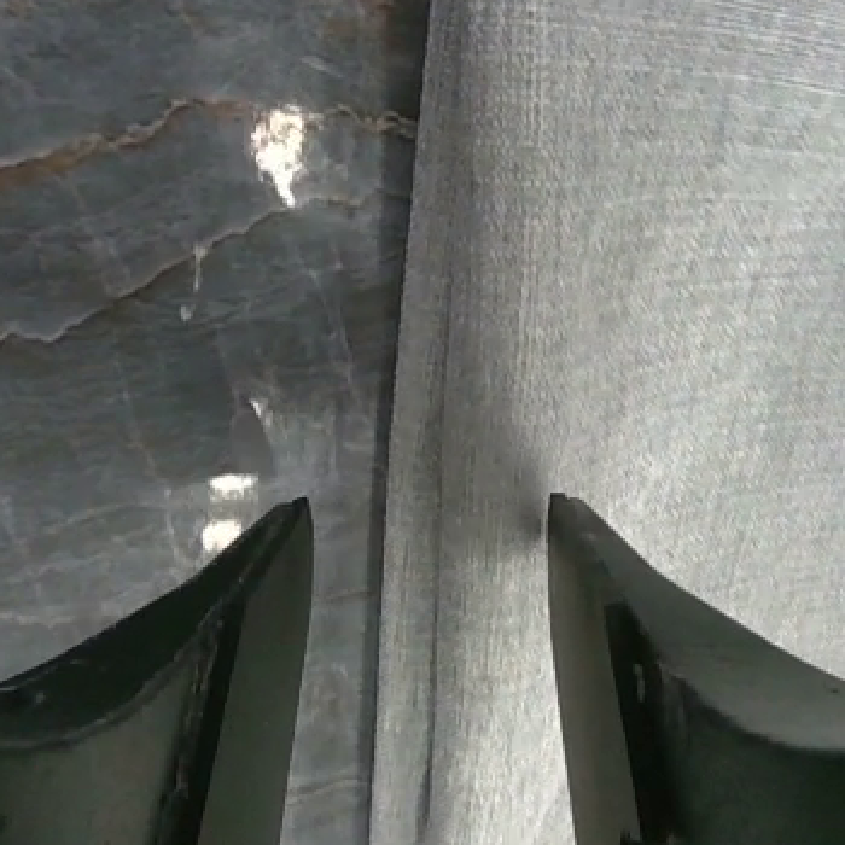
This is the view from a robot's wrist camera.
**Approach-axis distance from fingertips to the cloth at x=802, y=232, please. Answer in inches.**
Still 2.3 in.

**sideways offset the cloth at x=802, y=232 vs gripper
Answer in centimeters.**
It comes to 7.1 cm right.

